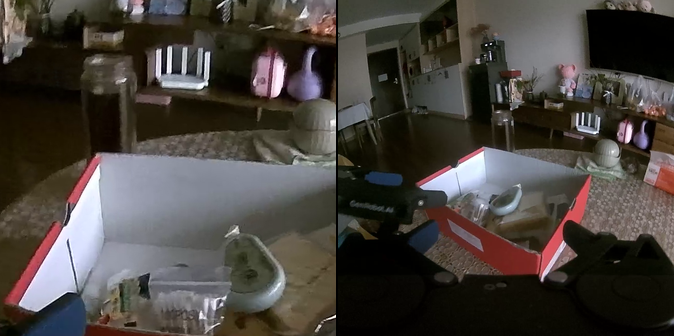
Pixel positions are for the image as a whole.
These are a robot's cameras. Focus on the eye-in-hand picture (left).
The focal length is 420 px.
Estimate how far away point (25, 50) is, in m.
1.87
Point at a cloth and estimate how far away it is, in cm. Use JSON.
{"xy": [275, 149], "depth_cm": 64.3}
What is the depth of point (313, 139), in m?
0.62
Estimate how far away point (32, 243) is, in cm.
43.4
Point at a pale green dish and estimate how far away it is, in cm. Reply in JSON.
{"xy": [254, 277], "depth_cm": 30.6}
